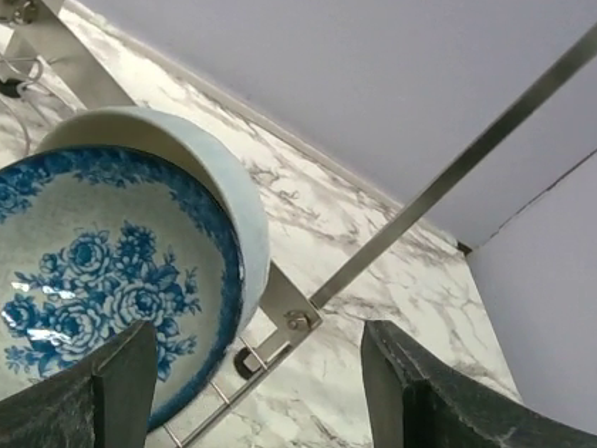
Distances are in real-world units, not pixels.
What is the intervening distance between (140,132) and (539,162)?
628 mm

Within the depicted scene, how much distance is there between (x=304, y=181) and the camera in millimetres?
597

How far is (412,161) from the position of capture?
712 millimetres

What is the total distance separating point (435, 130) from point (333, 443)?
433 mm

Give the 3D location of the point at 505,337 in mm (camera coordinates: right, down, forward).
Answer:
(250, 138, 673)

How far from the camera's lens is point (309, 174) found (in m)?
0.615

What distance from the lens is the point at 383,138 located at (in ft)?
2.254

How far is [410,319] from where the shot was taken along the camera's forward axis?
54.7 centimetres

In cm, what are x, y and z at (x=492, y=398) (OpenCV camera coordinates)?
(3.1, 2.8, 8.9)

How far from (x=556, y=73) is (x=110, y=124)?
0.616ft

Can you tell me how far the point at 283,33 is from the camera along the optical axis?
596 mm

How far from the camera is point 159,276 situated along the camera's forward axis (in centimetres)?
23.1

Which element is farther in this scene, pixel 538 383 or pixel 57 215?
pixel 538 383

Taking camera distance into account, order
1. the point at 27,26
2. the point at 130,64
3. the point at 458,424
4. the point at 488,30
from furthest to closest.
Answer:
the point at 488,30, the point at 130,64, the point at 27,26, the point at 458,424

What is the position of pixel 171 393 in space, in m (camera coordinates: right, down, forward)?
(-0.046, 0.062, 0.199)

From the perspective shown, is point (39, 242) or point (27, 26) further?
point (27, 26)

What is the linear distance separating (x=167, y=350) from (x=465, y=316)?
482mm

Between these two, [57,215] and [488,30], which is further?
[488,30]

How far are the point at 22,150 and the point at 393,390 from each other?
0.333 meters

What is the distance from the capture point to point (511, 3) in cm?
59.5

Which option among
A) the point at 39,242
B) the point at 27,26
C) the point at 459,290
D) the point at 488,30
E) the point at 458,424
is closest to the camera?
the point at 458,424

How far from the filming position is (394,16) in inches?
23.37

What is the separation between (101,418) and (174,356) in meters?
0.116
